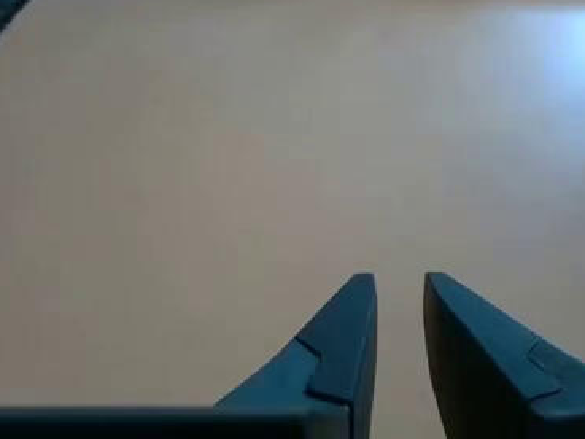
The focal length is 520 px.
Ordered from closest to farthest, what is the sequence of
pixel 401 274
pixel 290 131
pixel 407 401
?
pixel 407 401
pixel 401 274
pixel 290 131

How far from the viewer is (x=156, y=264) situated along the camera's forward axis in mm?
271

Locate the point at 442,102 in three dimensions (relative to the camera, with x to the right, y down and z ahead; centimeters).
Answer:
(11.2, -8.7, 37.3)

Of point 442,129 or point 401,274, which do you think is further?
point 442,129

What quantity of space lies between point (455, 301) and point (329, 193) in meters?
0.22

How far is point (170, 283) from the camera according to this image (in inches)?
10.31

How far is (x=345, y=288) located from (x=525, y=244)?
0.718ft

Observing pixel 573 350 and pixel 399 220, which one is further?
pixel 399 220

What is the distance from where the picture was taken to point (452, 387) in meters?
0.08

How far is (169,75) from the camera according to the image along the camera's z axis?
0.39 meters

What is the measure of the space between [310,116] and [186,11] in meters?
0.18

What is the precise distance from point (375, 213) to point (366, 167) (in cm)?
4.0

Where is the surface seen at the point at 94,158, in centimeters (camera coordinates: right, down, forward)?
(-11.6, -3.7, 32.6)

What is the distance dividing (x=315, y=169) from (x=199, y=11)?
22.9 centimetres

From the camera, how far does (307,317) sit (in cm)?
24.7

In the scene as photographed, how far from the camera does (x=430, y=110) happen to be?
366mm

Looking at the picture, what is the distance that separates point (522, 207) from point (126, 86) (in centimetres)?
27.9

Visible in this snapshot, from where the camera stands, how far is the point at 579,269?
0.864 feet

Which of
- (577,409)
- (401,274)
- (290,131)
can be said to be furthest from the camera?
(290,131)

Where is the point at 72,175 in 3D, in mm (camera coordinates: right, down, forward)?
(-125, -25, 316)

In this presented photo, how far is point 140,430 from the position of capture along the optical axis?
0.04 meters

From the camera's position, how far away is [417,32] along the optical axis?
17.65 inches

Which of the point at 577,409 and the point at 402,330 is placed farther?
the point at 402,330
